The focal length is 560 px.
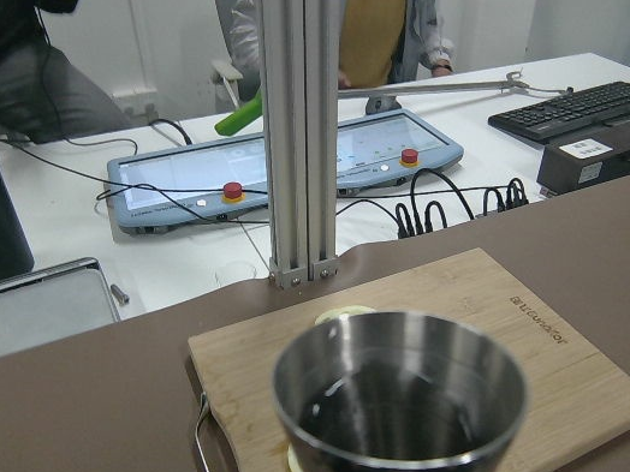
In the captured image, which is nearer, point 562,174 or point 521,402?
point 521,402

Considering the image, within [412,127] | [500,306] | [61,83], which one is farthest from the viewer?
[61,83]

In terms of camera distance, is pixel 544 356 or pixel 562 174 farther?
pixel 562 174

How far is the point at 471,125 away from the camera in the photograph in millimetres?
1160

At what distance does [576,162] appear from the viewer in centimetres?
89.1

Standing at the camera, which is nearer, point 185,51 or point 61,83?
point 61,83

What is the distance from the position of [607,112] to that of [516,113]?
19.2 cm

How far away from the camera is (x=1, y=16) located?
125.1cm

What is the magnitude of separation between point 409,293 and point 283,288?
129mm

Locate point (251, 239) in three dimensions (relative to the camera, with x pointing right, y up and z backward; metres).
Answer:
(-0.093, -0.005, -0.835)

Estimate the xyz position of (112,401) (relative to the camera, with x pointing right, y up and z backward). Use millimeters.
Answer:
(-168, -138, -473)

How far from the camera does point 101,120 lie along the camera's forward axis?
119.5 centimetres

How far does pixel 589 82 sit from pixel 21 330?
1355mm

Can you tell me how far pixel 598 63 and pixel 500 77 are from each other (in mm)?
341

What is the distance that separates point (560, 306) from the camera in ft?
1.834

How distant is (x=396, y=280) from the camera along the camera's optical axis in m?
0.570

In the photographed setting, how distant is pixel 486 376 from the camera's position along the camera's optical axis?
0.211 m

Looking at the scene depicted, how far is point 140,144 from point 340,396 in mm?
976

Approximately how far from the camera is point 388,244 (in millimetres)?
643

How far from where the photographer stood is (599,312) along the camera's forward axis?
0.550 m

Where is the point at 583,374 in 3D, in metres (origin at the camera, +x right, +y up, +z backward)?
(0.229, -0.118, -0.465)

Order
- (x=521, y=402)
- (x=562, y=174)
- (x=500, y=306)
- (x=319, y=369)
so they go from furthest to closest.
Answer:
(x=562, y=174), (x=500, y=306), (x=319, y=369), (x=521, y=402)

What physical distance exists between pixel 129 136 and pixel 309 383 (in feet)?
3.352
